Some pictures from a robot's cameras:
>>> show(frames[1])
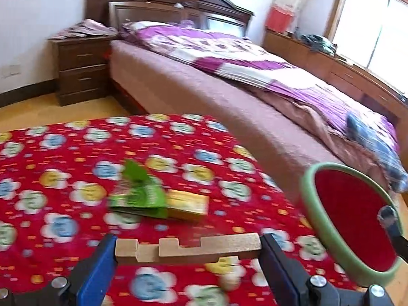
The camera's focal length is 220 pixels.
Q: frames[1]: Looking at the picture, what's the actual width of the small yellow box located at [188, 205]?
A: 3.1 cm
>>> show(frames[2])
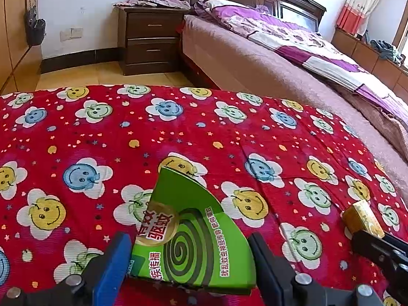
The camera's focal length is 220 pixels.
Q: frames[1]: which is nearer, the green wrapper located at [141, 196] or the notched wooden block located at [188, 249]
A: the notched wooden block
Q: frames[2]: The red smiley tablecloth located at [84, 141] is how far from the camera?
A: 17.6 cm
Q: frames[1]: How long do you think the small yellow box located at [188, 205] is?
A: 4.6 cm
